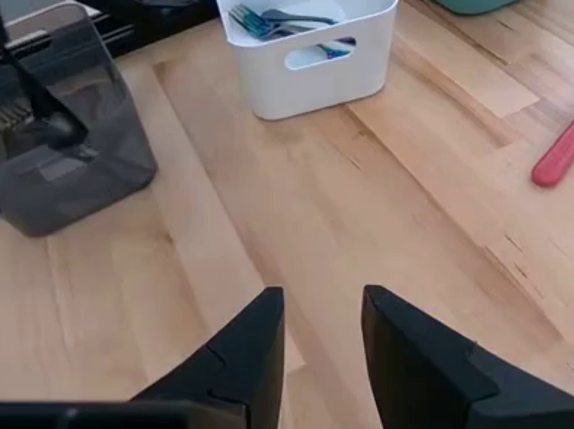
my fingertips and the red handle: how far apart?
around 11.7 inches
